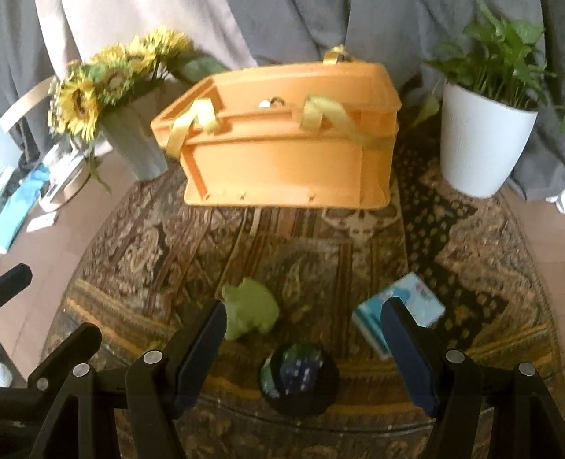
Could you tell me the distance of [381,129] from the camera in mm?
242

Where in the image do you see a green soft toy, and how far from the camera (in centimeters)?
(252,307), 23.9 centimeters

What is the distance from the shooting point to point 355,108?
230 millimetres

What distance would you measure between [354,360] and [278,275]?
121 millimetres

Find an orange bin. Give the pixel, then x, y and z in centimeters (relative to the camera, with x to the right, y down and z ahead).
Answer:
(281,146), at (-0.2, -9.4, 29.7)

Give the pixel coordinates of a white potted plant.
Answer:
(481,133)

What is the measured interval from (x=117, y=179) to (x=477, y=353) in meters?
0.677

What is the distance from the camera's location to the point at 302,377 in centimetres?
16.7

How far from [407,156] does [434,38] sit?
234 millimetres

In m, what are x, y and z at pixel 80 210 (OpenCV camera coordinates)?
(-0.442, -0.041, 0.471)

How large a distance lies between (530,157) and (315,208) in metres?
0.359

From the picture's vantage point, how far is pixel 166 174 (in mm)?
475

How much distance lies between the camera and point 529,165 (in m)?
0.282

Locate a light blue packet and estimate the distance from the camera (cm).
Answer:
[422, 302], 21.4 cm

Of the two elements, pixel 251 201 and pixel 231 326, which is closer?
pixel 231 326

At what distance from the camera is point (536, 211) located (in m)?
0.281

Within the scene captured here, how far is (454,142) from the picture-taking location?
297 millimetres

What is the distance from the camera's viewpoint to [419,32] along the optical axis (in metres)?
0.323

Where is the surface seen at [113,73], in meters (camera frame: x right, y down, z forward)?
(-0.245, -0.219, 0.283)

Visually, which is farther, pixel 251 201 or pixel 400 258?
pixel 251 201

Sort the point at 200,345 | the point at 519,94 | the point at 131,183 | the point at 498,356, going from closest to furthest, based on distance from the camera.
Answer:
the point at 200,345 → the point at 498,356 → the point at 519,94 → the point at 131,183
